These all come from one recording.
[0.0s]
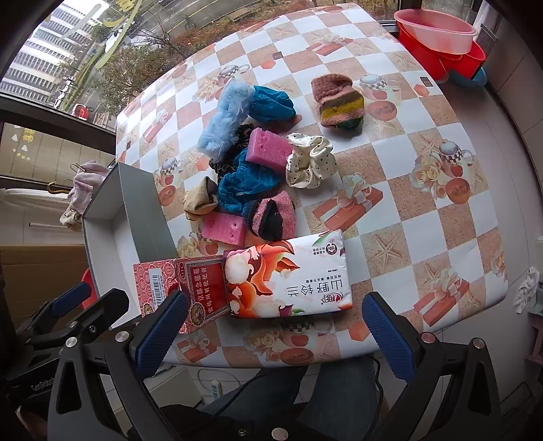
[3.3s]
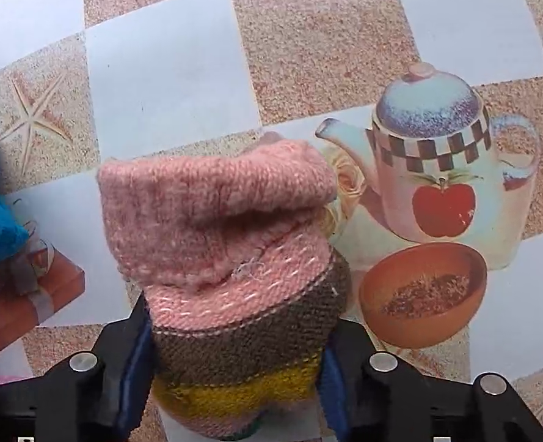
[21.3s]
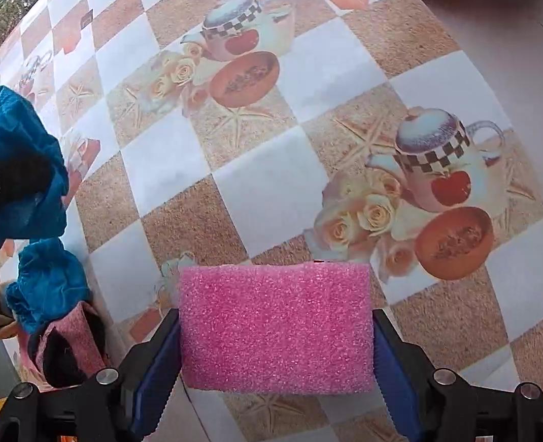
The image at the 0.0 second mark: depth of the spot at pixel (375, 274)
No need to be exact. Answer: 263mm
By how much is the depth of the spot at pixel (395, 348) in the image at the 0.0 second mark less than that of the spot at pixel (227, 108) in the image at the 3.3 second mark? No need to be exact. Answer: 68mm
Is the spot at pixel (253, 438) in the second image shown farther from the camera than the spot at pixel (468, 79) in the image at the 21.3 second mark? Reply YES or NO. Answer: NO
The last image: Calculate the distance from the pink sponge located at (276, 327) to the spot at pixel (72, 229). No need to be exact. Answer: 232mm
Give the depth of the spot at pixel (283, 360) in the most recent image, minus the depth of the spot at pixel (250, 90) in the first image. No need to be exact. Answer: -163mm
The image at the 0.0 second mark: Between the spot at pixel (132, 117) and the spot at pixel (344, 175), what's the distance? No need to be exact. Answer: 591mm
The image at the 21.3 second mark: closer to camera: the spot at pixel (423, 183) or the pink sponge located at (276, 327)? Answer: the pink sponge located at (276, 327)
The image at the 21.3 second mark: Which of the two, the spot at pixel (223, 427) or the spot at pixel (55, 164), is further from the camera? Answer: the spot at pixel (223, 427)
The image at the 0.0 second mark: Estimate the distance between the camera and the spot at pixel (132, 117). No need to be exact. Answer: 440mm
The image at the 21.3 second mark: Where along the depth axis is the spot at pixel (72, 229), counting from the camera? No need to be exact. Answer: 241mm
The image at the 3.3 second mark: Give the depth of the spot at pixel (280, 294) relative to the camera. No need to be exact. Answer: 89mm
